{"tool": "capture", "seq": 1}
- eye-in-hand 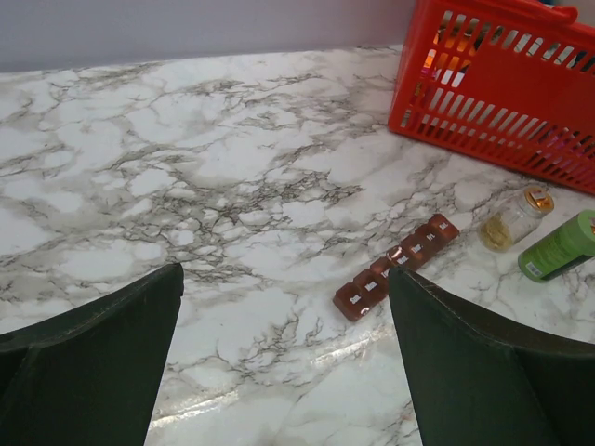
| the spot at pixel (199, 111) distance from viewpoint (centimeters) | 55.9 |
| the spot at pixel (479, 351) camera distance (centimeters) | 7.4 |
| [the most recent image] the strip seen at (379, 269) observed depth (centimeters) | 43.5 |
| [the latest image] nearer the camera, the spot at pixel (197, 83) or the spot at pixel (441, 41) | spot at pixel (441, 41) |
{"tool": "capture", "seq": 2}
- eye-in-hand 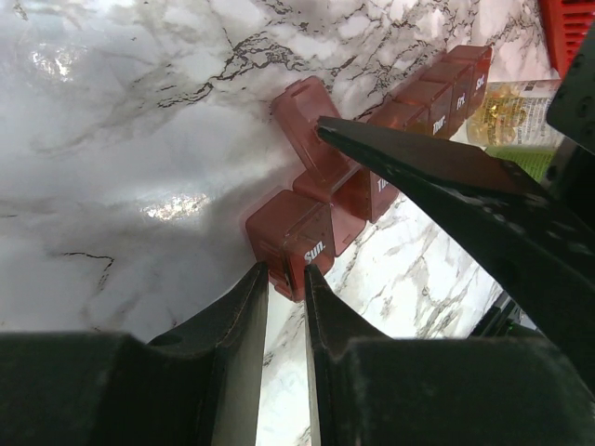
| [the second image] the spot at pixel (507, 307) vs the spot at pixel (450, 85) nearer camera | spot at pixel (450, 85) |
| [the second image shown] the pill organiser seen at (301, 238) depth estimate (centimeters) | 13.5 |
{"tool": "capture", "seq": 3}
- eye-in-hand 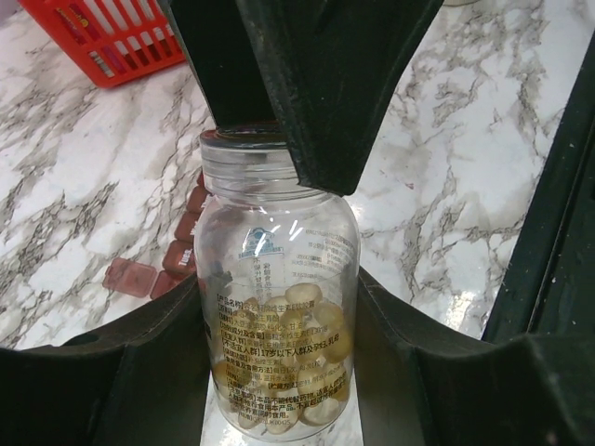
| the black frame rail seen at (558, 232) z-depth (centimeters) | 33.6 |
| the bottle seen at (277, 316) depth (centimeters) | 9.7 |
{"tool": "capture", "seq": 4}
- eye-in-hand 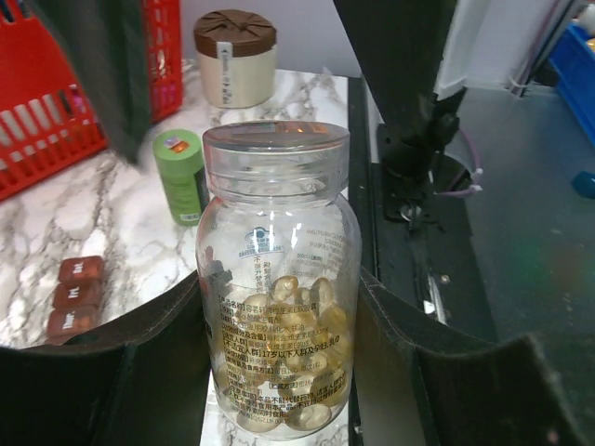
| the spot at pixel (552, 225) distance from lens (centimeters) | 48.6 |
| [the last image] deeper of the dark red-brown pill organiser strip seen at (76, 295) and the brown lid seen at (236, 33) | brown lid |
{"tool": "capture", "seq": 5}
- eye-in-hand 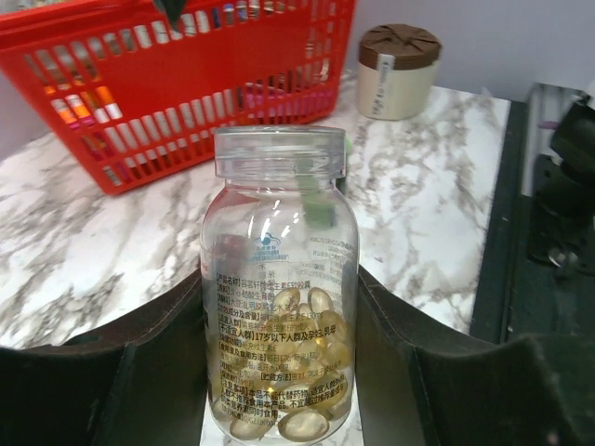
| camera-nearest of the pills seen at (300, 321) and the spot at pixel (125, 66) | pills seen at (300, 321) |
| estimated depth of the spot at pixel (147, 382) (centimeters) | 7.7 |
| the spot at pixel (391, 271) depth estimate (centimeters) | 41.4 |
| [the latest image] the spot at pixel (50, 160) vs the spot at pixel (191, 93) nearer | spot at pixel (191, 93) |
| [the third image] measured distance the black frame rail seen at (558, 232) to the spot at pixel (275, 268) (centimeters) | 34.6 |
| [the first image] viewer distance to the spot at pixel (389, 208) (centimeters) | 51.5 |
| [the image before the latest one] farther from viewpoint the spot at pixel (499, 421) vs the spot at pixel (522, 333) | spot at pixel (522, 333) |
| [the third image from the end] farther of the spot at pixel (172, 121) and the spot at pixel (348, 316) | spot at pixel (172, 121) |
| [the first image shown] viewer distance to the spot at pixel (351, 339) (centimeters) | 41.0 |
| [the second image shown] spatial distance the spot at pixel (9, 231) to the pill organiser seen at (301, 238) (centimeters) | 8.7 |
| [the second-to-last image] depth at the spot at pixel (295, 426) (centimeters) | 11.1 |
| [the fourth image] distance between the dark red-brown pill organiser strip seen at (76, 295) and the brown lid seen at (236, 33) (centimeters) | 40.9 |
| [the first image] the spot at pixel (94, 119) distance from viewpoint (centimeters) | 52.0 |
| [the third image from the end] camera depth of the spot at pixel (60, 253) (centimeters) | 34.8 |
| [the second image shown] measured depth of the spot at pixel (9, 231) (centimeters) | 9.4 |
